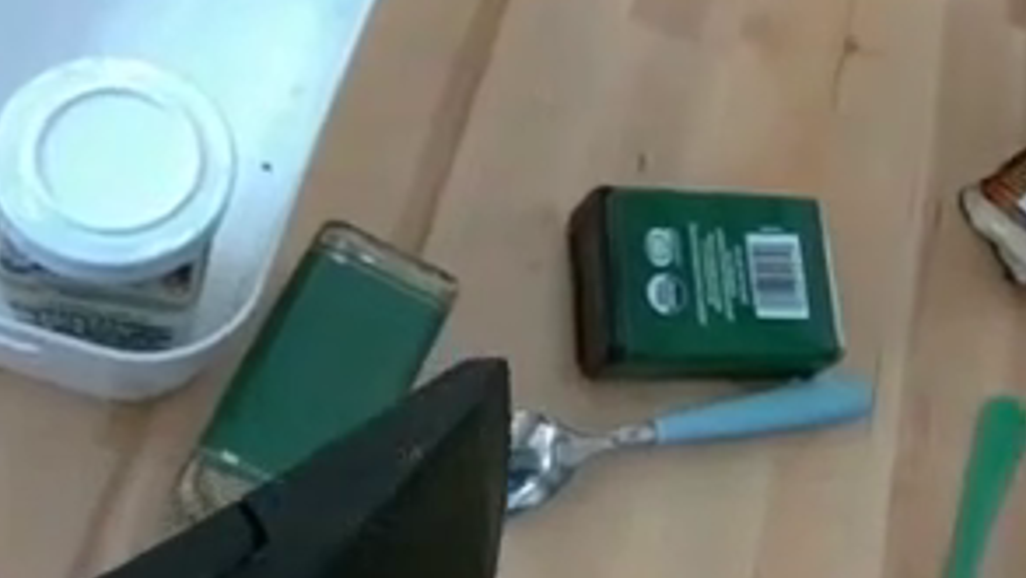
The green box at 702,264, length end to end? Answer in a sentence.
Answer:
The longest measurement of the green box at 702,264 is around 8.5 cm.
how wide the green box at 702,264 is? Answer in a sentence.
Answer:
From the image, the width of the green box at 702,264 is estimated at 5.9 cm.
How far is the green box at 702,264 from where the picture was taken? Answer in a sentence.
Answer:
From where the picture was taken, the green box at 702,264 is about 36.3 cm away.
